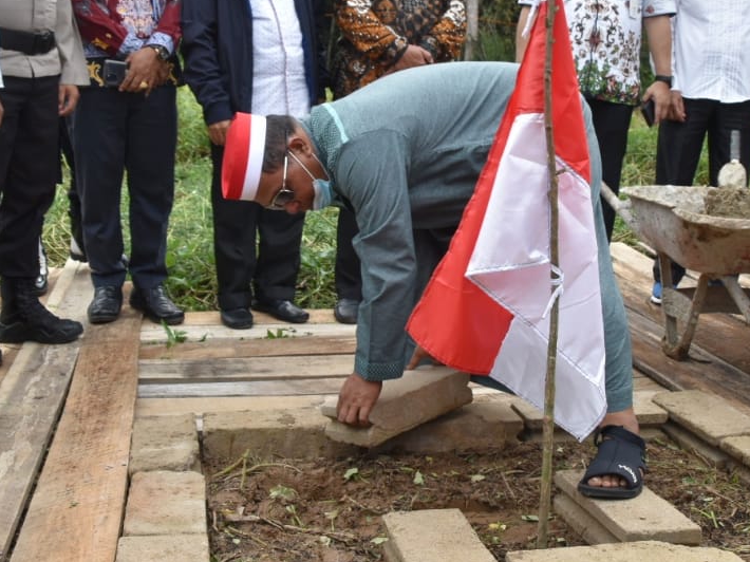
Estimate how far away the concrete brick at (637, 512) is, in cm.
283.6
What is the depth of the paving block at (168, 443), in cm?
334.2
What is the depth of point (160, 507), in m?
2.893
